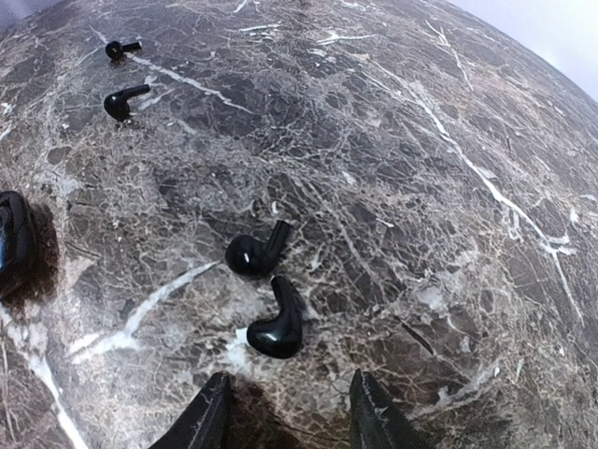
Does the point at (126, 399) or the point at (76, 13) sit farther from the camera? point at (76, 13)
distance from camera to the point at (86, 221) (mm)? 130
How far apart, point to point, are the point at (76, 13) and the point at (482, 398) (mm)? 563
